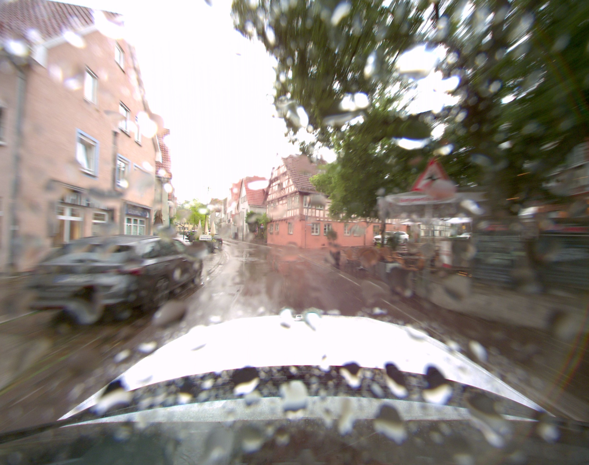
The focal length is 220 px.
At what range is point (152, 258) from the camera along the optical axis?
165 inches

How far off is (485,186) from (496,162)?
1.71 ft

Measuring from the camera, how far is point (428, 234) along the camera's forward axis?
36.9ft

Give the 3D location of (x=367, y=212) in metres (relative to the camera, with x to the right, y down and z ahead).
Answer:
(3.77, -1.02, 12.10)

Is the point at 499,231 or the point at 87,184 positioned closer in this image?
the point at 499,231

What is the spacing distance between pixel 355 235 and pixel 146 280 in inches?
902

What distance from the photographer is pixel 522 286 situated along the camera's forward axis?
4246 mm

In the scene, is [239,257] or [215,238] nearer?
[239,257]

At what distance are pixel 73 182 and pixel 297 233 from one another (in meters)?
16.3

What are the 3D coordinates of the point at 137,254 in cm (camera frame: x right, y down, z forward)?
(-285, 40, 389)

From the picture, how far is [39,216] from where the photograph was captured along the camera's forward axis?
6.84 meters

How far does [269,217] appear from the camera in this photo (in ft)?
90.6

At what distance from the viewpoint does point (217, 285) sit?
6543mm

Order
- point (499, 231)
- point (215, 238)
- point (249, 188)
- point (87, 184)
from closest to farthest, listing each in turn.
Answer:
point (499, 231), point (87, 184), point (215, 238), point (249, 188)

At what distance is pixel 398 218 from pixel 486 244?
18.3ft

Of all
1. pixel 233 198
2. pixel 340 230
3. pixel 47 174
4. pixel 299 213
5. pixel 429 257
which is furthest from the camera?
pixel 233 198

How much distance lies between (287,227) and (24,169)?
61.9 feet

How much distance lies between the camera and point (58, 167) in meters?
7.54

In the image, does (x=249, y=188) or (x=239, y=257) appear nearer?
(x=239, y=257)

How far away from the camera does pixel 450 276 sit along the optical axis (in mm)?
5310

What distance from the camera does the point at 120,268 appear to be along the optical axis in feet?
12.2

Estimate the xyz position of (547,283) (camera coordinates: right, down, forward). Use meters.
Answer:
(4.55, 0.93, 4.03)

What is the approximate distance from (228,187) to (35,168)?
49.9 metres
